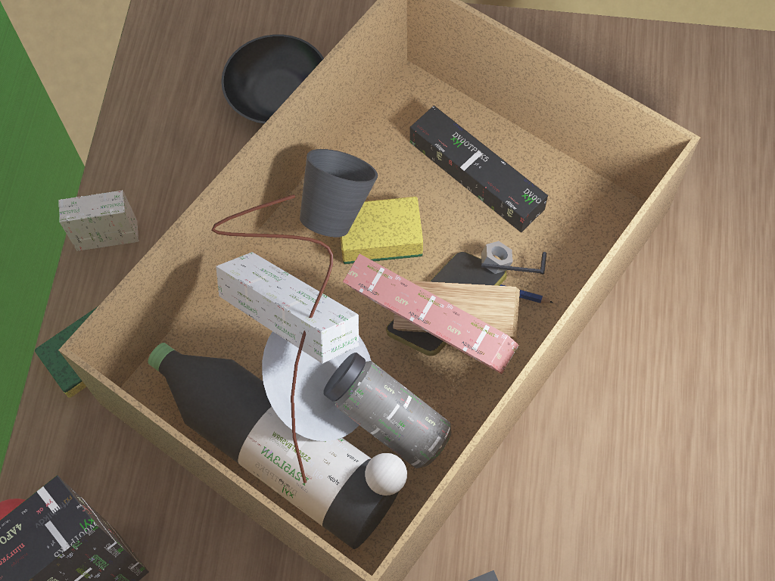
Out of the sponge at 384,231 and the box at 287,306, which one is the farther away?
The sponge.
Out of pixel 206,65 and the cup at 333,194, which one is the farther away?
Pixel 206,65.
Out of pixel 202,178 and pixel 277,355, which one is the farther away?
Pixel 202,178.
